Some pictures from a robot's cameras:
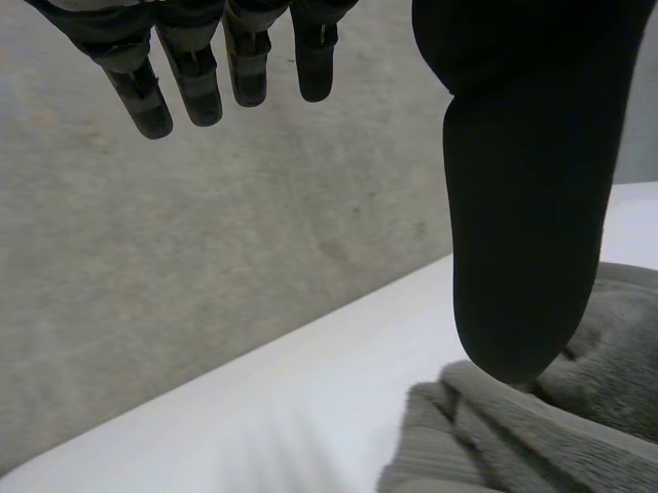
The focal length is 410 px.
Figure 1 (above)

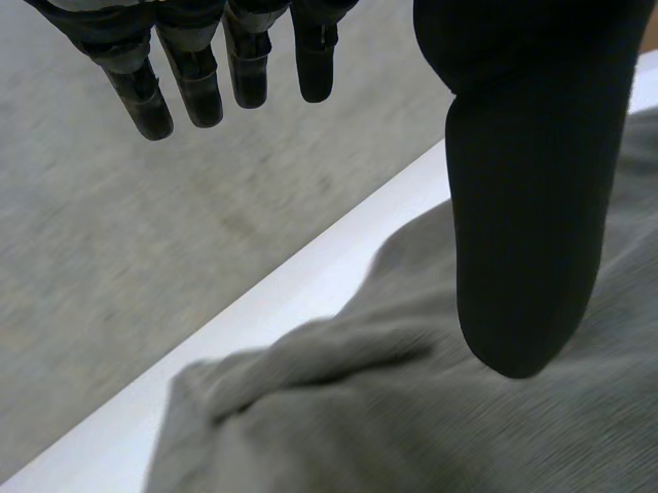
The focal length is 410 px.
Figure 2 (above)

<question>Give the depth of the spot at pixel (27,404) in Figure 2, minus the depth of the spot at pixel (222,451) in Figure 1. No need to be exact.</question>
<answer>0.12 m.</answer>
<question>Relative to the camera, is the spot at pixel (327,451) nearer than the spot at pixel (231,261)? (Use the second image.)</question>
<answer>Yes.</answer>
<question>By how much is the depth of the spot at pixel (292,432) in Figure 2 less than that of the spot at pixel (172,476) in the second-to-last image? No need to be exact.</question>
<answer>0.16 m.</answer>
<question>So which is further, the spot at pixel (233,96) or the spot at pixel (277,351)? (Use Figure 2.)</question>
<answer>The spot at pixel (233,96).</answer>
